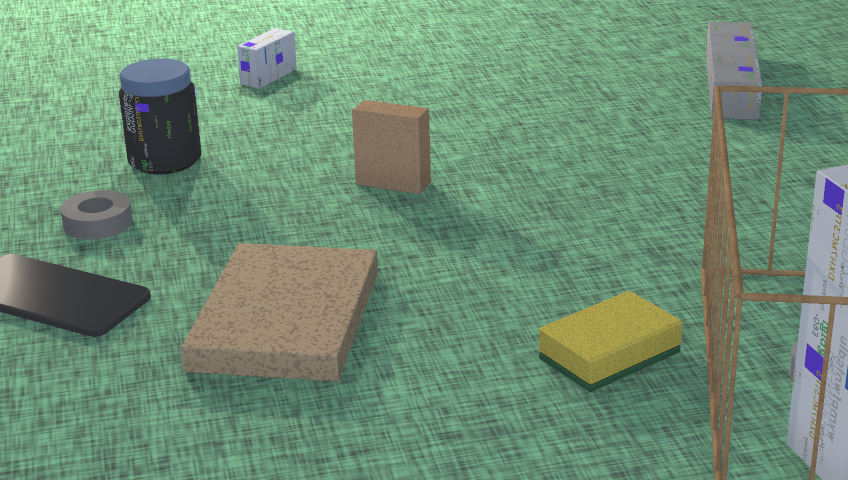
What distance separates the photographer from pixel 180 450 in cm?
104.2

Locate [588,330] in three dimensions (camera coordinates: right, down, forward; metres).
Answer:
(0.124, 0.068, 1.117)

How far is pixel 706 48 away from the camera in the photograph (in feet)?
5.559

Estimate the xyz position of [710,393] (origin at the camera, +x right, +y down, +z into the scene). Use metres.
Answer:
(0.210, 0.112, 1.080)

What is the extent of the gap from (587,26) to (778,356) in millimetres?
753

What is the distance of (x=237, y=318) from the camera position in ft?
3.791

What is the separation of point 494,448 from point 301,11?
963 mm

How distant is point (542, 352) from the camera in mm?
1129

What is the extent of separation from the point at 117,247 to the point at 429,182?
0.301 metres

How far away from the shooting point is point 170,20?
6.073ft

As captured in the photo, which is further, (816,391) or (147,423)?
(147,423)

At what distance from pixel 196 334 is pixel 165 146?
34.4cm

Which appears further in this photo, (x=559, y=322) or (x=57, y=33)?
(x=57, y=33)

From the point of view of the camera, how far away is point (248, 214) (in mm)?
1367

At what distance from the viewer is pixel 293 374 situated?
3.666 ft

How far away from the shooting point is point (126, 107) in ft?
4.661

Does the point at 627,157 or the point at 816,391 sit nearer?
the point at 816,391
